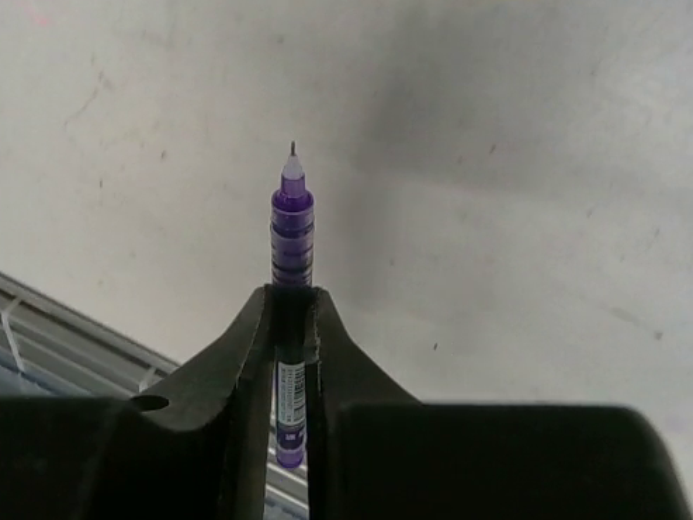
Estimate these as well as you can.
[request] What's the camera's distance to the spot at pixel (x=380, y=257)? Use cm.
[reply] 20.4 cm.
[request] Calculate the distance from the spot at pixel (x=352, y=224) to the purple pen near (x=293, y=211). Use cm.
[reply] Straight line: 7.8 cm.
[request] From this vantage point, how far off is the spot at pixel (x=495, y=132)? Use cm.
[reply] That's 16.0 cm.
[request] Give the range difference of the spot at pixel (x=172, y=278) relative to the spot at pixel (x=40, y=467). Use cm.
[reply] Approximately 22.1 cm.
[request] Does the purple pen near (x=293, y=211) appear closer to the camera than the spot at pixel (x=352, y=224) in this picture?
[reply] Yes.
